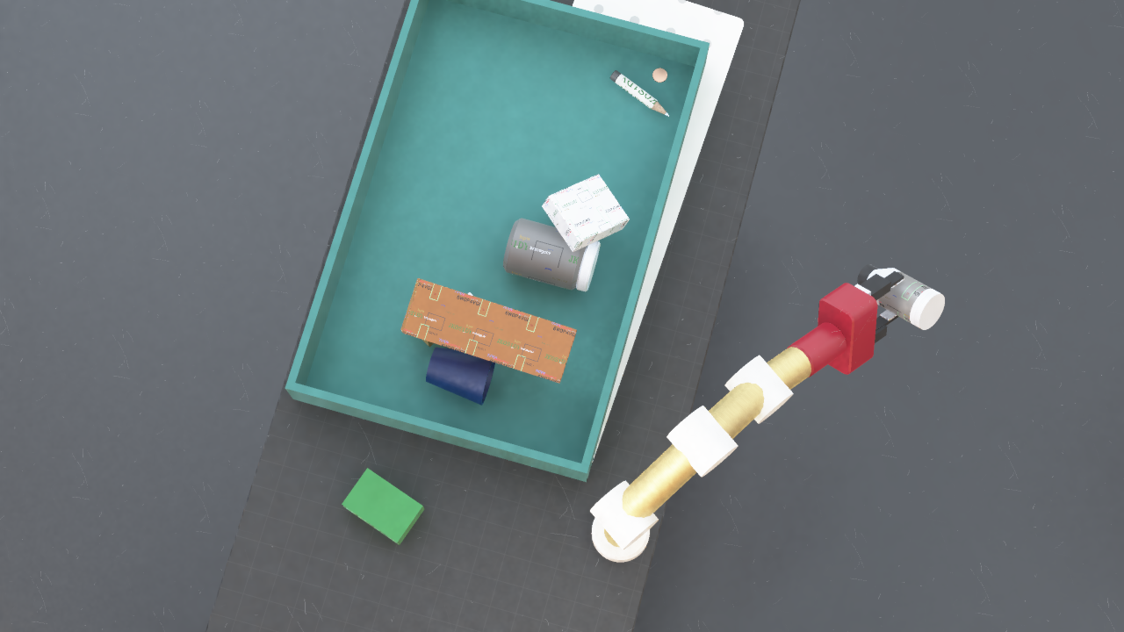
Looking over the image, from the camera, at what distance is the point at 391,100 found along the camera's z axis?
2575 mm

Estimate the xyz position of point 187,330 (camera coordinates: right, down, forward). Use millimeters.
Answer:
(-623, 24, 3205)

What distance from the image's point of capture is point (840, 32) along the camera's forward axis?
332.2 centimetres

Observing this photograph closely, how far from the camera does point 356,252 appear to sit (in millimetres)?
2569

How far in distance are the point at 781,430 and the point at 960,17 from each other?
79.4cm

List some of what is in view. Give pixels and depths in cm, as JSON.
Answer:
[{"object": "cup", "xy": [460, 374], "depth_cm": 246.8}, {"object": "box", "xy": [488, 330], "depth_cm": 240.1}]

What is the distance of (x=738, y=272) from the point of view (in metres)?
3.225

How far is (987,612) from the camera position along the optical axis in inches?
121.83

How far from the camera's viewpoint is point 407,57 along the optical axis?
2609 millimetres

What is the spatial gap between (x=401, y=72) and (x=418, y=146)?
0.101 m

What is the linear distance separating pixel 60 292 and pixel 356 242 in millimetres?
863

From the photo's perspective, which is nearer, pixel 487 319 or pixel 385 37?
pixel 487 319

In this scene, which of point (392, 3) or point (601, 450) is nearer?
point (601, 450)

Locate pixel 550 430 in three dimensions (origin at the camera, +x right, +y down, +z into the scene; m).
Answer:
(-0.015, 0.150, 2.513)

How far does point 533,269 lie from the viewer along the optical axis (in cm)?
250.3

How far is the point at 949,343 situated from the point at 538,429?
3.164ft

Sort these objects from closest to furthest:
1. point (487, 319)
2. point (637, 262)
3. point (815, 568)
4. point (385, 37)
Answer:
point (487, 319) → point (637, 262) → point (815, 568) → point (385, 37)

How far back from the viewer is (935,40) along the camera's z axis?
3318 mm
